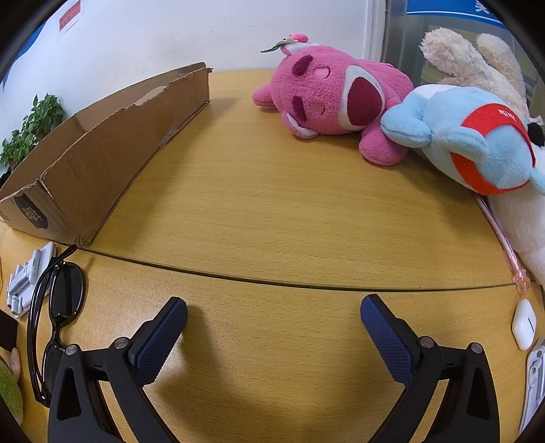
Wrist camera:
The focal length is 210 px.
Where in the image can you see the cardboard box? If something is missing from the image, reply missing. (x=105, y=150)
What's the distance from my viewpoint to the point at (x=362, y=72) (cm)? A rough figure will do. Around 17 cm.
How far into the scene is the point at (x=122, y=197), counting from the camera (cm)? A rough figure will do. Around 17 cm.
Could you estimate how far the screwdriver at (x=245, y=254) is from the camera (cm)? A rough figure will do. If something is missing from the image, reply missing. missing
